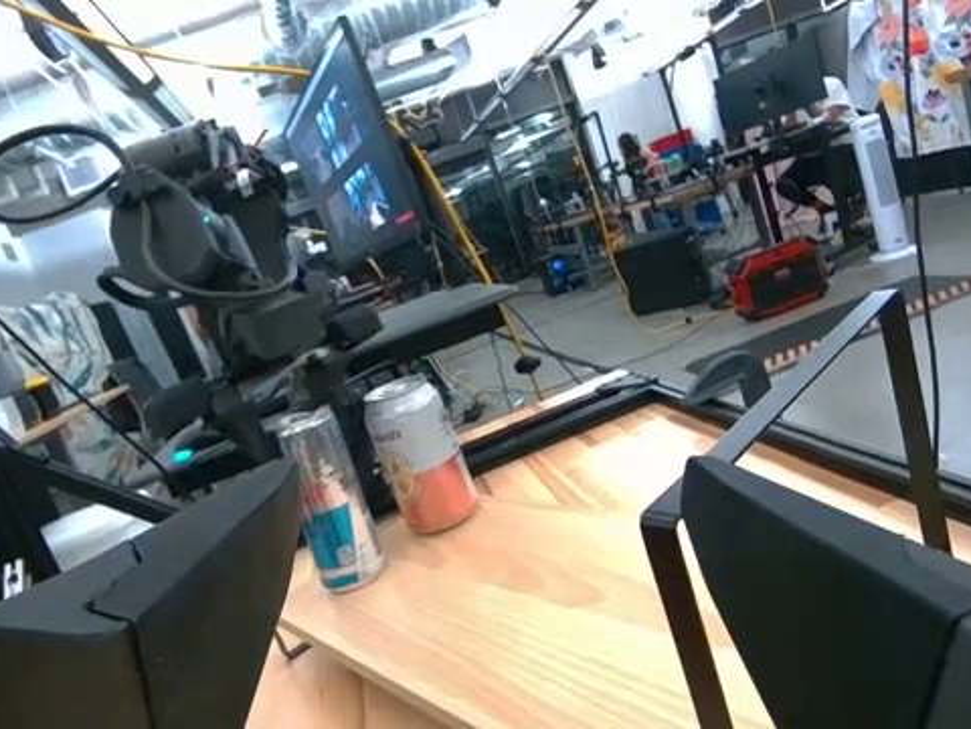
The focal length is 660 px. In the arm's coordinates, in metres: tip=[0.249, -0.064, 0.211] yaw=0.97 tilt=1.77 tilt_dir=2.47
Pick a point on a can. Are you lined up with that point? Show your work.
Can: pixel (409, 424)
Spot straight below the gripper: below the picture
Error right in the picture: about -0.060 m
Error up in the picture: about 0.401 m
Picture right, in the arm's axes = (cos(yaw), sin(yaw)) = (cos(0.97), sin(0.97)) = (0.565, 0.825)
Picture up, in the arm's axes = (-sin(yaw), cos(yaw)) = (-0.825, 0.565)
Move = error right * picture right + error up * picture up = -0.060 * (0.565, 0.825) + 0.401 * (-0.825, 0.565) = (-0.365, 0.177) m
Goal = tip + move = (0.249, -0.064) + (-0.365, 0.177) = (-0.116, 0.113) m
Distance to move = sqrt((-0.365)^2 + 0.177^2) = 0.406 m
Lined up (within 0.02 m)? 0.406 >= 0.02, so no
